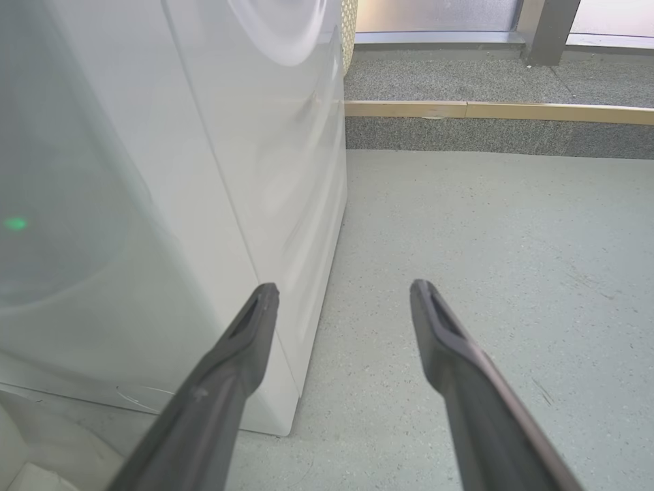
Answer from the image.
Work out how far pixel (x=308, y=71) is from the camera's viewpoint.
About 12.7 inches

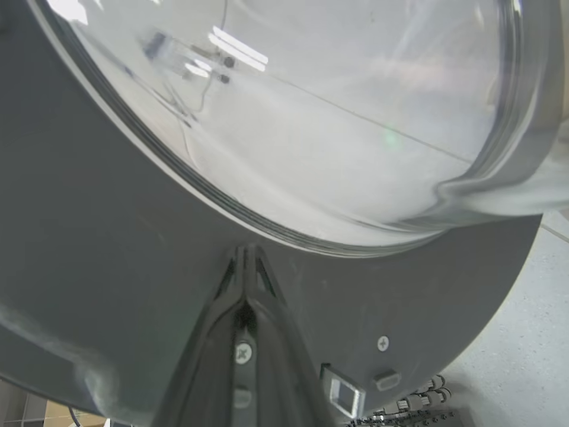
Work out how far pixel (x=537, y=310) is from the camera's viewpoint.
About 17.7 inches

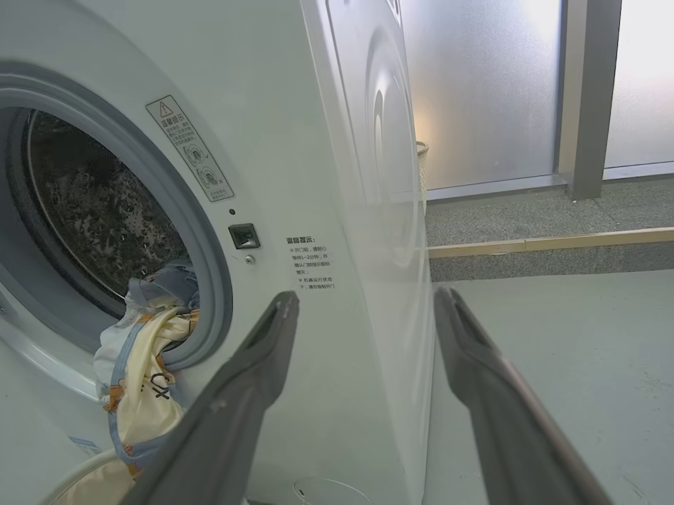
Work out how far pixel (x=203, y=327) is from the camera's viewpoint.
About 14.7 inches

